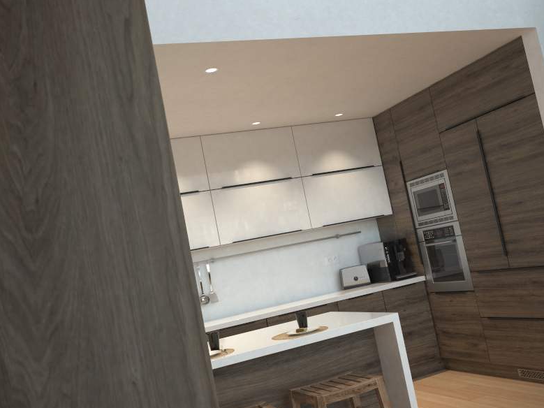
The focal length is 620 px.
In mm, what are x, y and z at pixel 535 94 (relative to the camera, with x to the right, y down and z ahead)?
(1749, -726, 4091)

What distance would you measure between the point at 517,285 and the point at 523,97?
136cm

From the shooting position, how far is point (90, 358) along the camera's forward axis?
53 cm

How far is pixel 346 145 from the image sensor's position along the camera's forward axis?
18.9ft

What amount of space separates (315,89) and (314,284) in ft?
6.69

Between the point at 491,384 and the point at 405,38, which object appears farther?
the point at 491,384

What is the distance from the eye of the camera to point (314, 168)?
5.61 metres

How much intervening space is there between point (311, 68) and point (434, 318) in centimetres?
271

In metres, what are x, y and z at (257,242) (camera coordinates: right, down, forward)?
(-0.13, 0.35, 5.64)

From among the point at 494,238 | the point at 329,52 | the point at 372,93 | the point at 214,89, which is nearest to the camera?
the point at 329,52

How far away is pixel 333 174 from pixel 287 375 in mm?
2721

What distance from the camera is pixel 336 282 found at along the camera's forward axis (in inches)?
231

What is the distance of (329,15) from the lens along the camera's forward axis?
11.3ft

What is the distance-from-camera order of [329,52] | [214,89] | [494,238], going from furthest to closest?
1. [494,238]
2. [214,89]
3. [329,52]

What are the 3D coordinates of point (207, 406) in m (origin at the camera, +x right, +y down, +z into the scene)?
(-0.06, 0.18, 0.56)

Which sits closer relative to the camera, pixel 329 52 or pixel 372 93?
pixel 329 52

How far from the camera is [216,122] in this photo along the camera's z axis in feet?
16.1

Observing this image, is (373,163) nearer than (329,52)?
No

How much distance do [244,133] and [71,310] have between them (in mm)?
4933

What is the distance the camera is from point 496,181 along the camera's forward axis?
4539 mm

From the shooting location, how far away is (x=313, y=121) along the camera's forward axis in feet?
18.3

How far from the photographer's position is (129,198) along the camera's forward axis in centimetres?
56

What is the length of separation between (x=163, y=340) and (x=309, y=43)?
3.11 m
